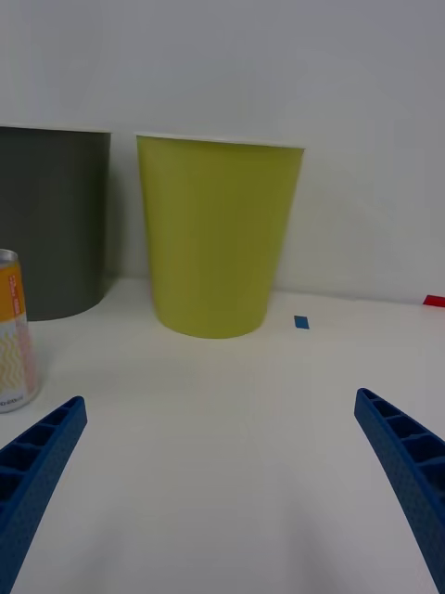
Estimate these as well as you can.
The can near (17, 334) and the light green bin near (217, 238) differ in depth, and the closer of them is the can.
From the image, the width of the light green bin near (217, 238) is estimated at 16.9 cm.
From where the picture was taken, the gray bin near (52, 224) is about 41.7 cm away.
